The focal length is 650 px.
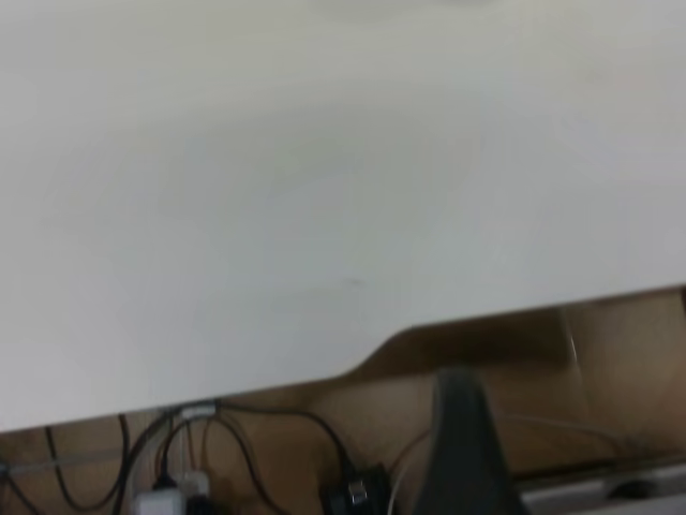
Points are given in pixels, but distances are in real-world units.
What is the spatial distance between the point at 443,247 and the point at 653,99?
0.595ft

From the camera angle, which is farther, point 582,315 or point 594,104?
point 582,315

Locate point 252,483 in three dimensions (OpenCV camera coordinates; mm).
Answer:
(-170, 379, 1146)

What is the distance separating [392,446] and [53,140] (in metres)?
0.844

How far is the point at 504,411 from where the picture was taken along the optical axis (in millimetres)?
1153

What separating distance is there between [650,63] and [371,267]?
24.4 cm

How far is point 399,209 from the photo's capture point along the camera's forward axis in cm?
44.9

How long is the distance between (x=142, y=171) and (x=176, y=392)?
0.152 m

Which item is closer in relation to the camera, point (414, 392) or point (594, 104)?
point (594, 104)

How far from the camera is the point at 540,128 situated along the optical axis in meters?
0.458

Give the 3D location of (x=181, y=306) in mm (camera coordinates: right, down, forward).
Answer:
(-112, 27, 437)

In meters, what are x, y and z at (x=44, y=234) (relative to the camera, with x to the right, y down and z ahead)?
(-0.206, -0.021, 0.446)

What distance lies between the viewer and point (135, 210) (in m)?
0.449

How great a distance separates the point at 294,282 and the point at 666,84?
294 millimetres

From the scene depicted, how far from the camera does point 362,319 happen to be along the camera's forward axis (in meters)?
0.435

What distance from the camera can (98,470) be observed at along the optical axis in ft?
3.826

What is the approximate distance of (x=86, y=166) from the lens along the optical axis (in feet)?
1.490

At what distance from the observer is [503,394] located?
45.54 inches

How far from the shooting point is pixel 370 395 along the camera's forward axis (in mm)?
1157

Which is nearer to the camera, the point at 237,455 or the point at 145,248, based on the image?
the point at 145,248

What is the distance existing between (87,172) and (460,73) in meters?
0.267
